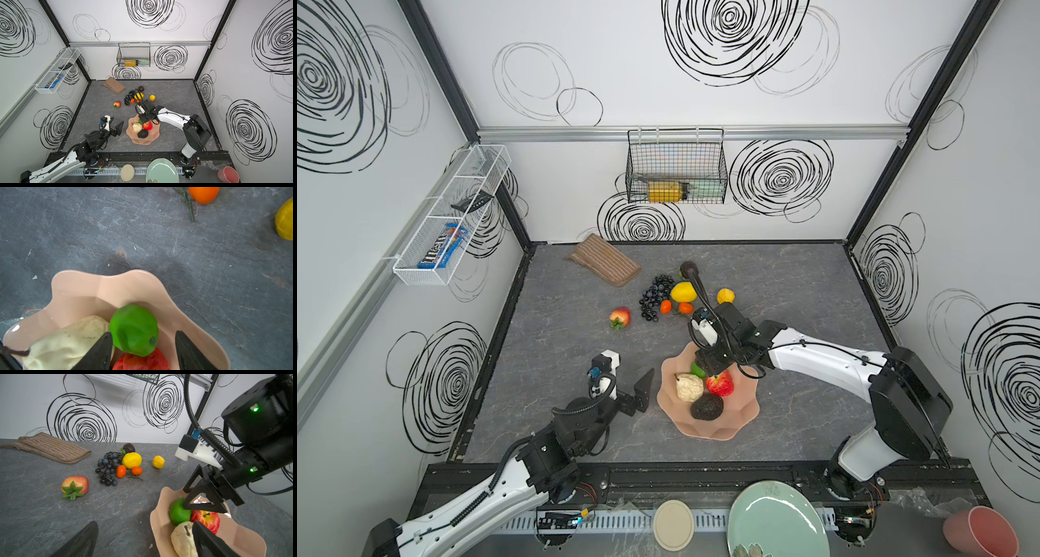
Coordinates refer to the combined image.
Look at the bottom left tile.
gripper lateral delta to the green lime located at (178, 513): right 80 mm
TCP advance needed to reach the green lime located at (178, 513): 109 mm
